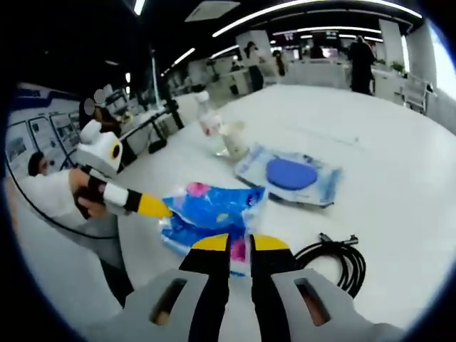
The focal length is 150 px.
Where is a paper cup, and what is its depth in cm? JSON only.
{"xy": [231, 131], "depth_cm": 33.0}
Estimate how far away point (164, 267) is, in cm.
19.6
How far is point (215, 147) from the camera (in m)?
0.409
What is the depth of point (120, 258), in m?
0.221
